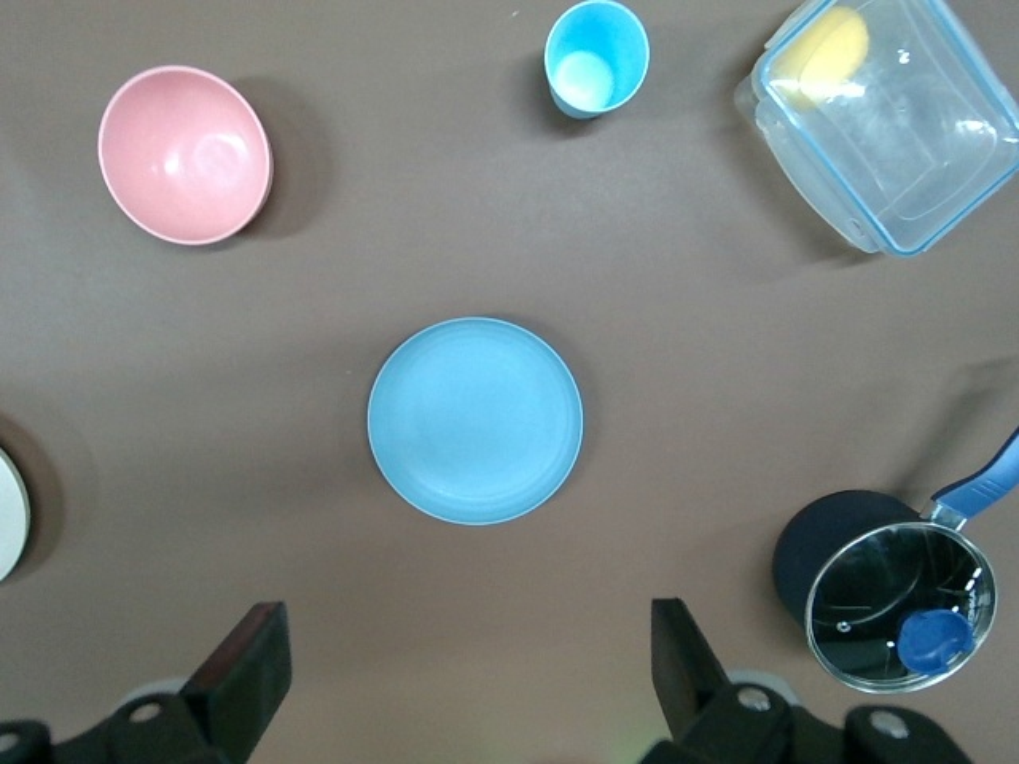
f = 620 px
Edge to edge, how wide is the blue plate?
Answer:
0.201m
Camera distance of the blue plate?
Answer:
0.585m
